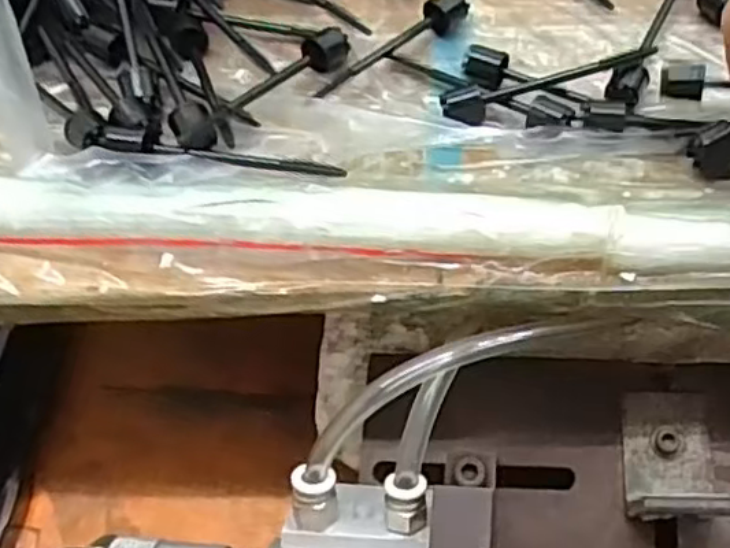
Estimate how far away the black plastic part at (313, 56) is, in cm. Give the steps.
Edge pixels: (228, 103), (350, 45)
Physical span ≈ 5.4 cm
Apparent span = √((350 - 228)² + (103 - 45)²) = 135 px
Focal length ≈ 830 px
Distance from the camera = focal length · physical span / apparent span = 830 · 5.4 / 135 = 33.2 cm
